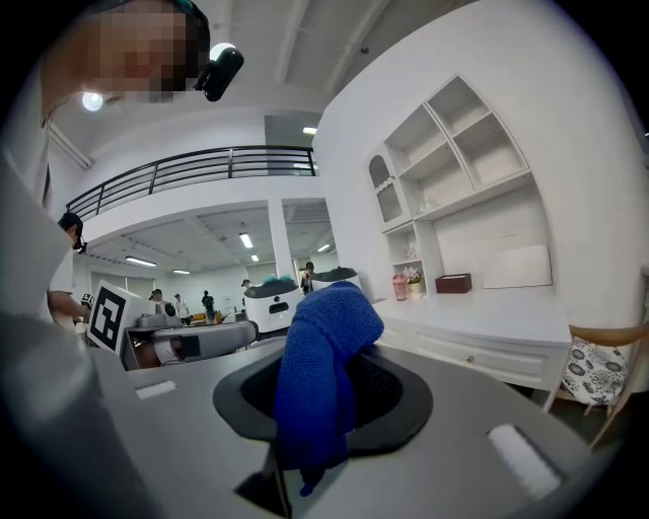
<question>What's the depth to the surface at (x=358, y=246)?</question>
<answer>About 1.92 m.</answer>
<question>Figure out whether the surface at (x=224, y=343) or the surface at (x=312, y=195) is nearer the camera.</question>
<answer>The surface at (x=224, y=343).</answer>
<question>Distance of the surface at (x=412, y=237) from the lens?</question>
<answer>About 1.15 m.</answer>
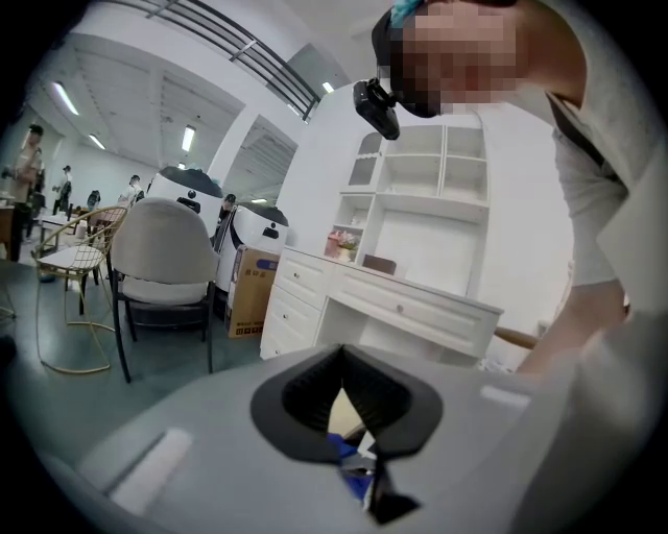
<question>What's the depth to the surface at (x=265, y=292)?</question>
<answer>About 1.12 m.</answer>
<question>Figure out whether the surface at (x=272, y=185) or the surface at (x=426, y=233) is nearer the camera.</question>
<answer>The surface at (x=426, y=233).</answer>
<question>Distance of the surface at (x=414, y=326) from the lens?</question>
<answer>About 0.46 m.</answer>
